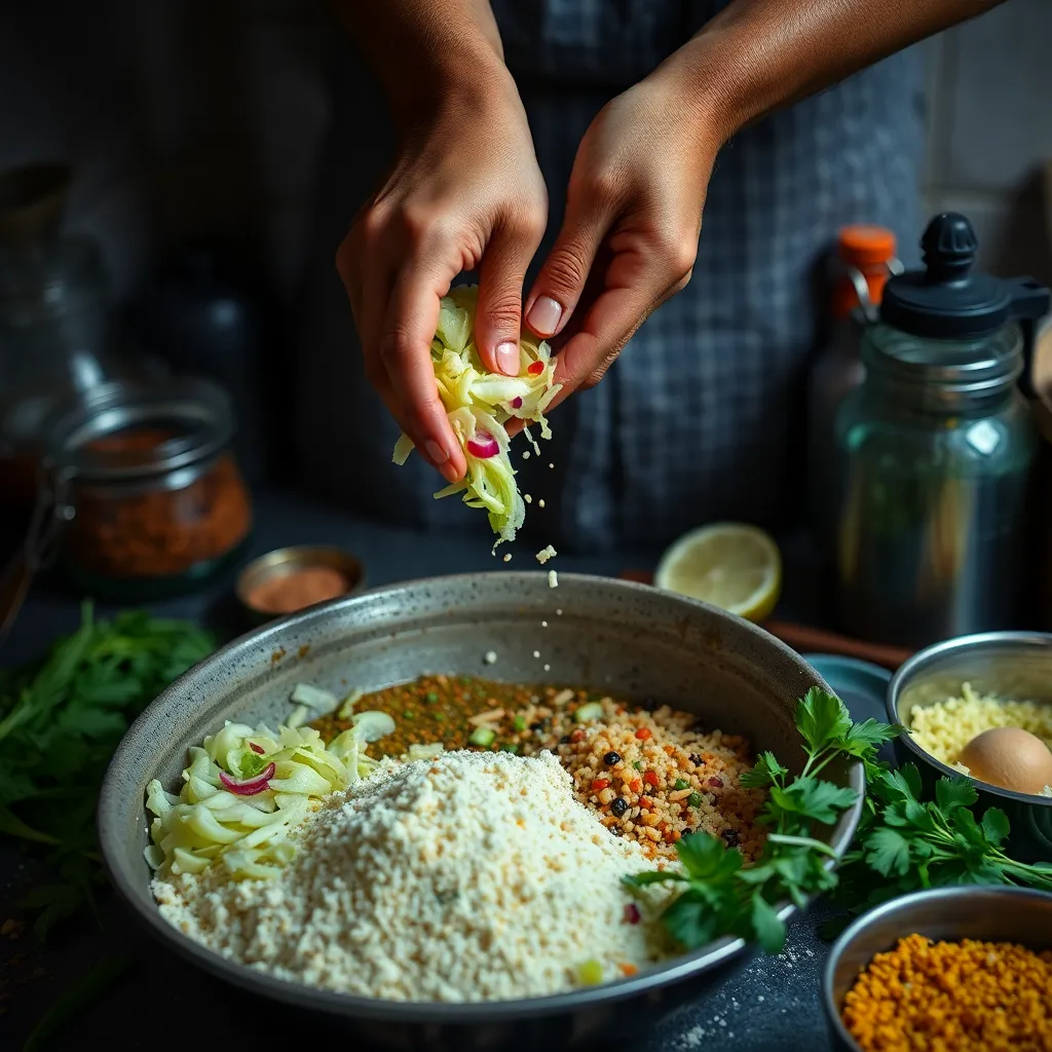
| farther object (the fresh cilantro sprig at [786, 841] | the small metal bowl at [290, 566]) | the small metal bowl |
| the glass mason jar at [934, 487] to the glass spice jar at [148, 489] straight line | 0.415 m |
| distance from the small metal bowl at [290, 566] to the fresh cilantro sprig at [786, 841] | 0.399 m |
| the falling shredded cabbage at [486, 409] z distance from camera | 0.790 m |
| closest between the spot at pixel [738, 642] and the glass spice jar at [148, 489] | the spot at pixel [738, 642] |
